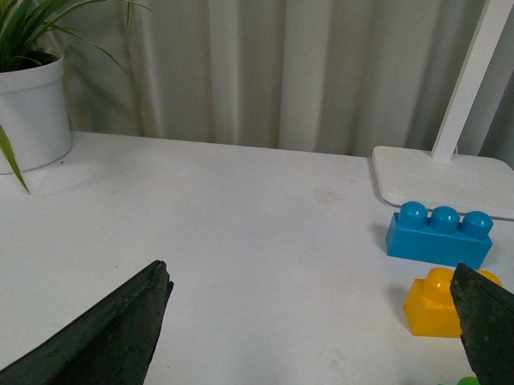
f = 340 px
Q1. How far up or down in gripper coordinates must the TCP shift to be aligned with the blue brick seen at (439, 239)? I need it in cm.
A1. 13.8 cm down

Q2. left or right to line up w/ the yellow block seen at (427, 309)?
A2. right

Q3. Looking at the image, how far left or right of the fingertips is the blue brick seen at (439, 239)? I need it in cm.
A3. 16.4 cm right

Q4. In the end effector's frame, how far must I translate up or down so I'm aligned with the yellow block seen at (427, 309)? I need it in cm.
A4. 14.1 cm down

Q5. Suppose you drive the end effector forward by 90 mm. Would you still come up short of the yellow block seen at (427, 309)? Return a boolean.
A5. true

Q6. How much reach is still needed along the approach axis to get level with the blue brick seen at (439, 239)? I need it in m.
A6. 0.215 m

